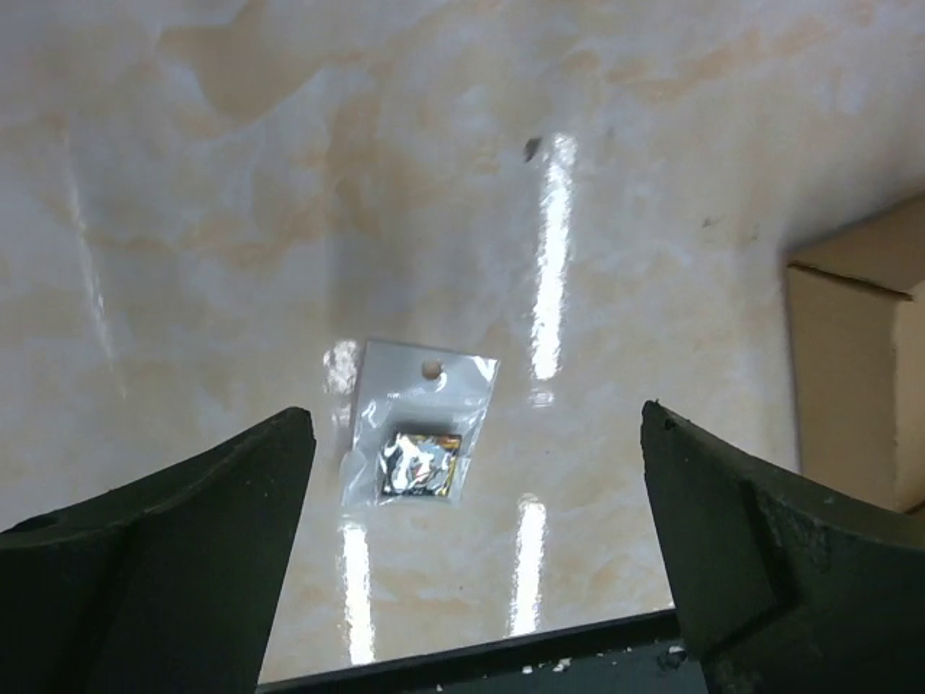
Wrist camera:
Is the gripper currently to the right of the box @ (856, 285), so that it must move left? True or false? False
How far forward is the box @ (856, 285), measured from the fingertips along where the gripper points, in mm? The box @ (856, 285): 65mm.
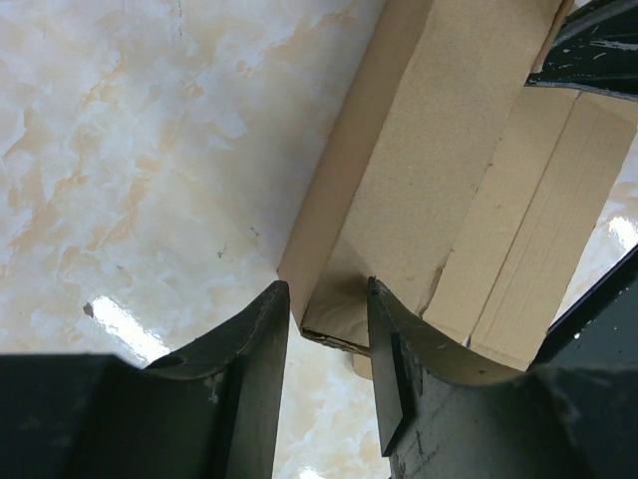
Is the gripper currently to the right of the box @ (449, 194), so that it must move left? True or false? False
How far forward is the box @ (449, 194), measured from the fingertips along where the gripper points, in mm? The box @ (449, 194): 29mm.
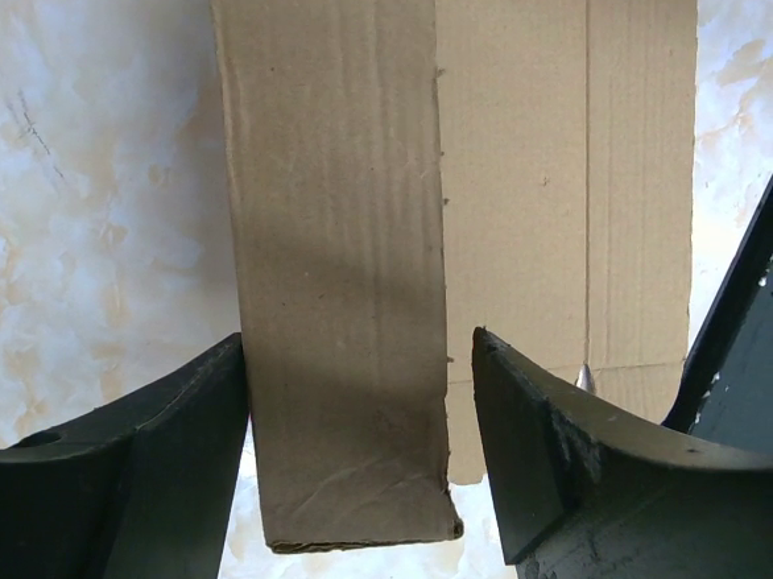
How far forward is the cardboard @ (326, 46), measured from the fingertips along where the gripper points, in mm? The cardboard @ (326, 46): 31mm.
